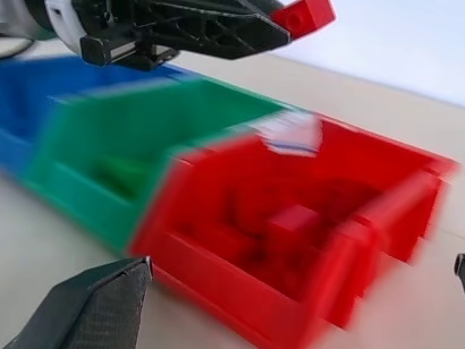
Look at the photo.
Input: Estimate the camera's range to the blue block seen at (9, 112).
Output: 38.5 cm.
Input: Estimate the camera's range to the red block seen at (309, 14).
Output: 19.9 cm.
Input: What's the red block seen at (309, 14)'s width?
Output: 1.4 cm.
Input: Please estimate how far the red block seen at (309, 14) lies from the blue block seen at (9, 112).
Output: 31.2 cm.
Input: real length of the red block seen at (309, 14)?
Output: 2.4 cm.
